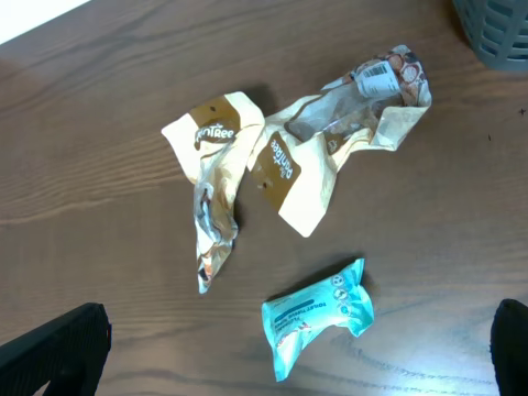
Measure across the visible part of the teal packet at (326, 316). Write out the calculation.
Real size ~ 11.1 cm
Edge pixels: (268, 344), (369, 296)
Size in the image = sqrt((369 - 268)**2 + (344 - 296)**2) = 112 px
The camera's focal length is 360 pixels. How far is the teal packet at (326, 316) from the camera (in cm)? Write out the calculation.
Depth = focal length * real size / size in the image = 360 * 11.1 / 112 = 35.7 cm
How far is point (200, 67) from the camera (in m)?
0.492
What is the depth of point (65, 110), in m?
0.575
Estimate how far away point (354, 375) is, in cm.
36.3
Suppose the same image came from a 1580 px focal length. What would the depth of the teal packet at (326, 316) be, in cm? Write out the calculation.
Depth = focal length * real size / size in the image = 1580 * 11.1 / 112 = 156.6 cm
